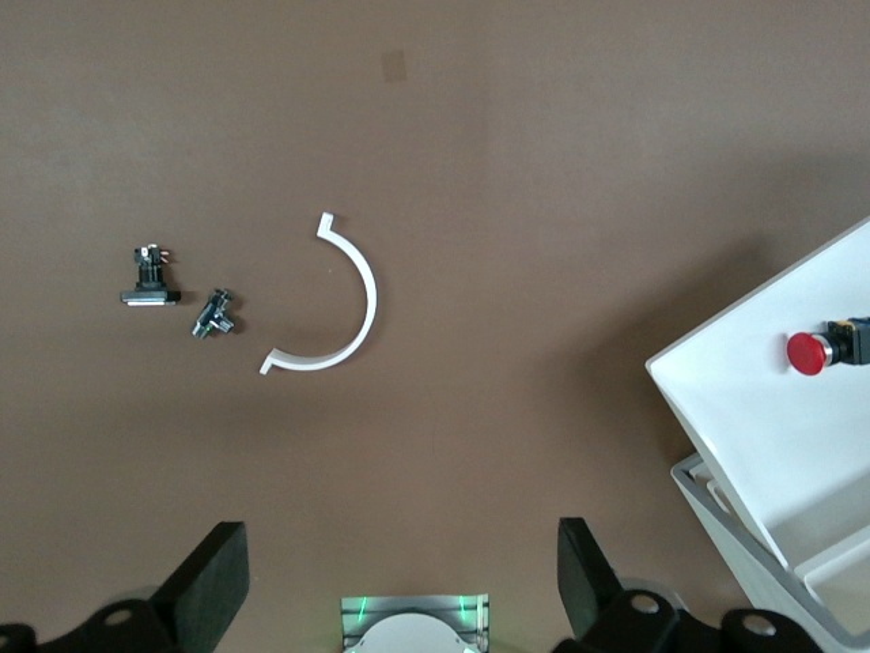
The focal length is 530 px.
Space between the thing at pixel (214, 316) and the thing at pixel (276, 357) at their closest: 4.7 centimetres
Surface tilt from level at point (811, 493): 22°
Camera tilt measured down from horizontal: 77°
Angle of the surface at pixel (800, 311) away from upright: 85°
